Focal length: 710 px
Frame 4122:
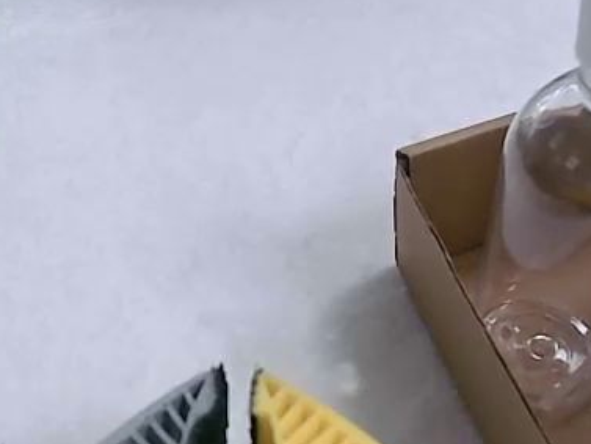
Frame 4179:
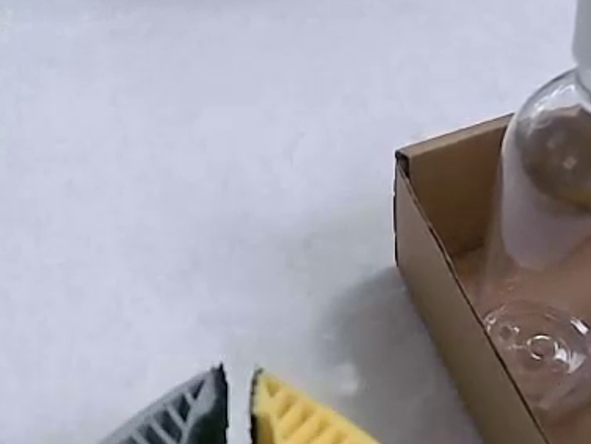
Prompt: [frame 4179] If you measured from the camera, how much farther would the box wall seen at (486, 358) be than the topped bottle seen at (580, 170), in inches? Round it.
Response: The gap is 1 inch.

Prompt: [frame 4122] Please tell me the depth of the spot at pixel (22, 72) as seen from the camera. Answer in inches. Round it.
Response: Roughly 14 inches.

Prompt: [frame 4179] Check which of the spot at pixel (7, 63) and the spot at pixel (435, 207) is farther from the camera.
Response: That's the spot at pixel (7, 63).

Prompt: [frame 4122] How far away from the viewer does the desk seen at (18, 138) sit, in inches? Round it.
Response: 12 inches, roughly.

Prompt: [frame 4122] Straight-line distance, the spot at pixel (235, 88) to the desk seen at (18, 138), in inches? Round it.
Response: Roughly 4 inches.

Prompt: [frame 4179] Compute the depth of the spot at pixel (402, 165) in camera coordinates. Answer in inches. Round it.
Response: Its depth is about 8 inches.

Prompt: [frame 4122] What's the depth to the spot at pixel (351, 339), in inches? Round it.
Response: Close to 9 inches.

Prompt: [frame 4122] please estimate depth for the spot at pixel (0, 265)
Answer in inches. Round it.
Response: The depth is 10 inches.

